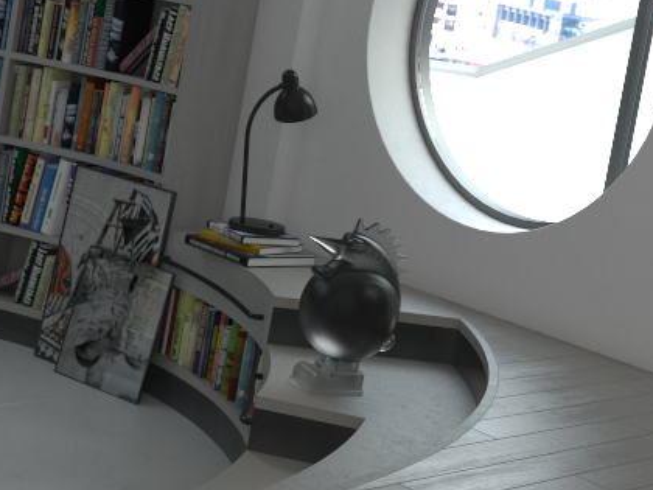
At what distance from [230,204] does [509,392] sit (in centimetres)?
226

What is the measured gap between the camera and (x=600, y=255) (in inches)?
192

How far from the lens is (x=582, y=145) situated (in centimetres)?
2474

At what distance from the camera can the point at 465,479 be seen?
3.29m

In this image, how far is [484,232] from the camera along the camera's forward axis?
525cm

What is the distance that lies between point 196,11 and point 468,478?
2995mm

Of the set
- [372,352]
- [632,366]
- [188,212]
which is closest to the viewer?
[372,352]

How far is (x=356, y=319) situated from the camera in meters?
4.34

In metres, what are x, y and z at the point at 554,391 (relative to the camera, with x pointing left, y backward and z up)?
(-0.70, -4.26, -0.45)

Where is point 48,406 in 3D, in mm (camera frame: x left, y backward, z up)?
(1080, -5565, -626)

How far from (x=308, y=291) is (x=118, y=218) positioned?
1.78 metres

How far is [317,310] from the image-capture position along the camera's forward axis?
4.37 m

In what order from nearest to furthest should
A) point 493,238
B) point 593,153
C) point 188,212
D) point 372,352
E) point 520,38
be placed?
point 372,352, point 493,238, point 188,212, point 593,153, point 520,38

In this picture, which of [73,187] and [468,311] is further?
[73,187]

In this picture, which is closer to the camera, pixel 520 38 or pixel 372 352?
pixel 372 352

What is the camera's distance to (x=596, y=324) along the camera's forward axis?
4.89 m

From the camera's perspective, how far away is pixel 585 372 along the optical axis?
4.57m

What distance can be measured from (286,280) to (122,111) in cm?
134

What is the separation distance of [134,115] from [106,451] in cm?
159

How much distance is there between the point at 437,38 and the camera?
35.2 meters

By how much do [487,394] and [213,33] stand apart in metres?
2.39

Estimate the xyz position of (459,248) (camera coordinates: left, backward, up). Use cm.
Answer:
(-52, -534, -1)

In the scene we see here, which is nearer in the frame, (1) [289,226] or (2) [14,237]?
(1) [289,226]
